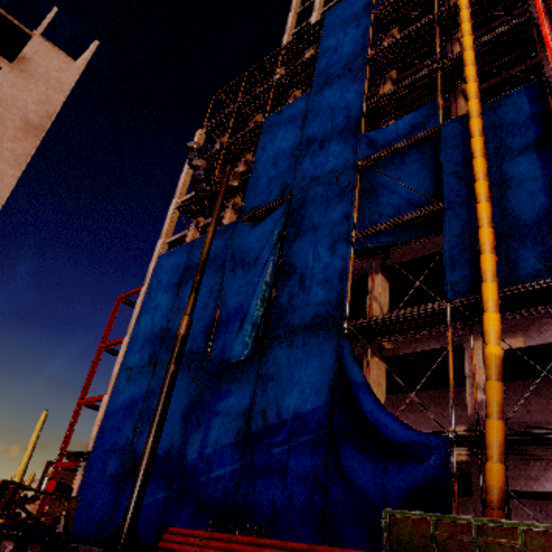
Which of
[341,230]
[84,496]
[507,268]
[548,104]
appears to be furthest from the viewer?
[84,496]

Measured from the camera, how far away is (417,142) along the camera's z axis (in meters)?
20.6

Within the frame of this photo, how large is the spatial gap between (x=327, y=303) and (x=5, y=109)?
98.2 ft

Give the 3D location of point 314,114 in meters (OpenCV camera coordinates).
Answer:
(2.20, -9.11, 27.01)

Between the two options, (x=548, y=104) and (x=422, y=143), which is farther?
(x=422, y=143)

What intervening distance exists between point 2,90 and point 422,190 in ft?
105

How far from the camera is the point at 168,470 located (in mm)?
21659

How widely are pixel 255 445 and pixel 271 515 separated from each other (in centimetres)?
253

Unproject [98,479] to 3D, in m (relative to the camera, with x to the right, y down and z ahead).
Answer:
(-8.51, 9.67, 25.12)

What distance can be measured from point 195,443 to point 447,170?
48.6 ft

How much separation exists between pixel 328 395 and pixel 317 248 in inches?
262

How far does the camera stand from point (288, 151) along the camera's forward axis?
2716 centimetres

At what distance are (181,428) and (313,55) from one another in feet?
77.0

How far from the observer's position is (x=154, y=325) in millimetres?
28504

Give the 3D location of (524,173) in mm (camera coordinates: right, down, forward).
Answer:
(8067, -3371, 15751)

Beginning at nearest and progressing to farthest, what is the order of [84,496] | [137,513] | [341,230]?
[137,513]
[341,230]
[84,496]

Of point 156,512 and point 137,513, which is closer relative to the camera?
point 137,513

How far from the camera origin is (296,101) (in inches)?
1155

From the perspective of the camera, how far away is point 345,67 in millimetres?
27033

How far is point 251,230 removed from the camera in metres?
25.5

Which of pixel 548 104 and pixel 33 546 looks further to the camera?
pixel 548 104

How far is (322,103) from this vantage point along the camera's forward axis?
26979 mm

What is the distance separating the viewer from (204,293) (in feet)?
86.4
